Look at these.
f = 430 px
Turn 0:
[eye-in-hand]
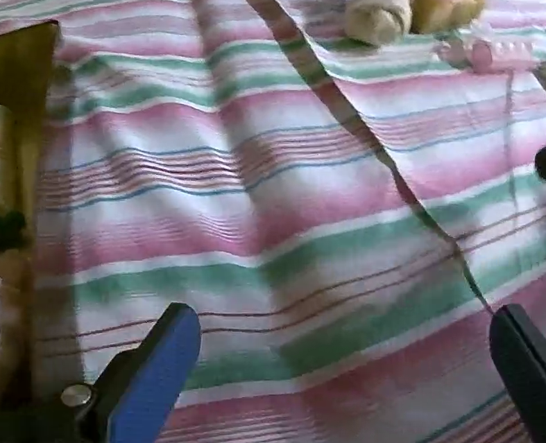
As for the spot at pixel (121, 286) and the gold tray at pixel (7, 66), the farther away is the gold tray at pixel (7, 66).
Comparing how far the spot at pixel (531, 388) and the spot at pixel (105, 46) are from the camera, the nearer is the spot at pixel (531, 388).
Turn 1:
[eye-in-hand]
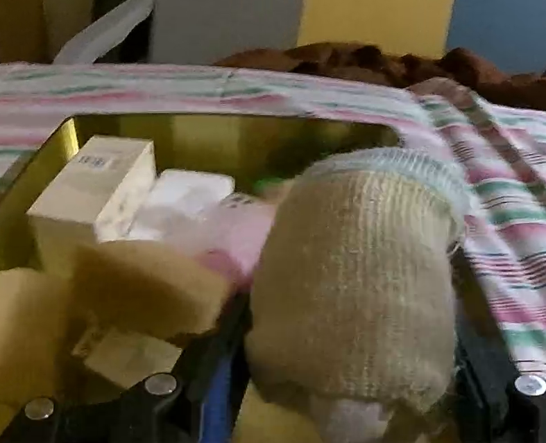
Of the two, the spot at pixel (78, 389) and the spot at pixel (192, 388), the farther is the spot at pixel (78, 389).
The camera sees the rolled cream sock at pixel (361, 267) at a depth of 91 mm.
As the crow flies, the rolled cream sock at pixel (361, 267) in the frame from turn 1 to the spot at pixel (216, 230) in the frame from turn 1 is 171 mm.
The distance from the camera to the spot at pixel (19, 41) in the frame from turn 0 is 237 mm.
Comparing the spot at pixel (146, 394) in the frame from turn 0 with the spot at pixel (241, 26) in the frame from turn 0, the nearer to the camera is the spot at pixel (146, 394) in the frame from turn 0.
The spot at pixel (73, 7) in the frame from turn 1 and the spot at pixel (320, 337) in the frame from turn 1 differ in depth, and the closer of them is the spot at pixel (320, 337) in the frame from turn 1.
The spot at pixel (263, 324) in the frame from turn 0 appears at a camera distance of 181 mm.
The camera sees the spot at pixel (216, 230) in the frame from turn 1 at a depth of 253 mm.
